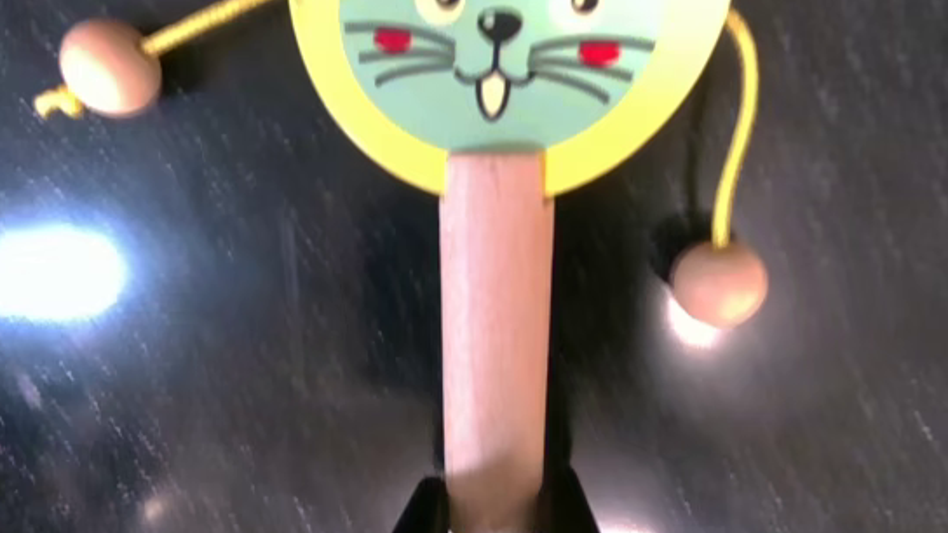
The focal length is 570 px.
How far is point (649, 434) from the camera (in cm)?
9.7
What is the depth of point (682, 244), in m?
0.084
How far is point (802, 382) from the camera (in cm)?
9.1
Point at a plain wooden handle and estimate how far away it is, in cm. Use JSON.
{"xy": [495, 206], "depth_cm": 7.5}
